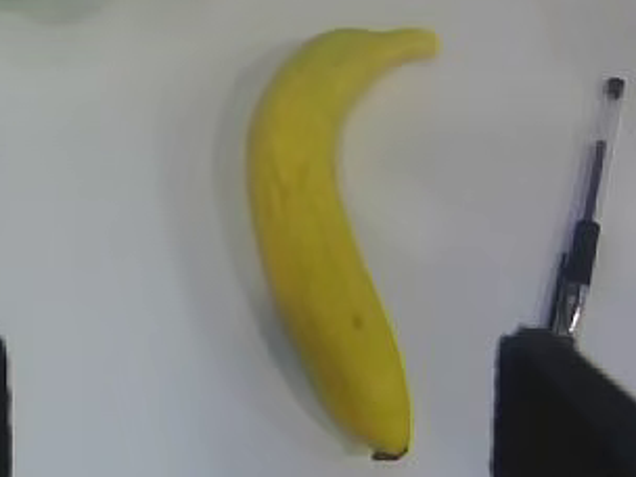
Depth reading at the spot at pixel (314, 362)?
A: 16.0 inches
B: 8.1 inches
A: 16.0 inches

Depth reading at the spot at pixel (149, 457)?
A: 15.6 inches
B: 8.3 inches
A: 15.6 inches

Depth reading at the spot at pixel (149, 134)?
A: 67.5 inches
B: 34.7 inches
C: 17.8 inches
C: 17.8 inches

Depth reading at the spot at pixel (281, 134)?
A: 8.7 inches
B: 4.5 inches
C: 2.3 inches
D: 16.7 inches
D: 16.7 inches

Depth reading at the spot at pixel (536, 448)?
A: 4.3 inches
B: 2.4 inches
A: 4.3 inches

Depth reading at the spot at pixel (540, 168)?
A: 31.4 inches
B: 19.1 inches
B: 19.1 inches

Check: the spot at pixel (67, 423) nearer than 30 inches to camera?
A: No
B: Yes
B: Yes

